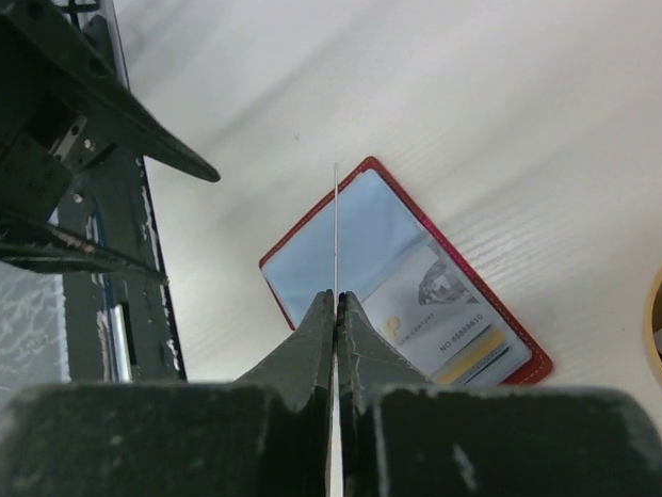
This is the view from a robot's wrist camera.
i need the depth for the surface at [515, 95]
In centimetres, please. Tell me briefly.
Answer:
Roughly 25.1 centimetres from the viewpoint.
i need the depth for the surface at [259, 124]
In centimetres, please. Tell me briefly.
Answer:
Roughly 35.0 centimetres from the viewpoint.
Checking: how far is the surface at [504, 16] from my camera right now in centimetres? Tell me briefly.
Answer:
That's 26.8 centimetres.
At what distance from the camera does the surface at [297, 224] appear in centimetres? Tell me briefly.
Answer:
30.2 centimetres, roughly.
Where along the depth axis is the surface at [179, 295], counting from the camera in centimetres? Tell me briefly.
Answer:
34.5 centimetres.
Tell me how far into the scene the surface at [334, 43] sits, measured from the camera. In centimetres, please. Tell me briefly.
Answer:
I'd estimate 33.4 centimetres.
Depth reading at the surface at [459, 265] in centimetres? Tell me briefly.
Answer:
About 24.0 centimetres from the camera.
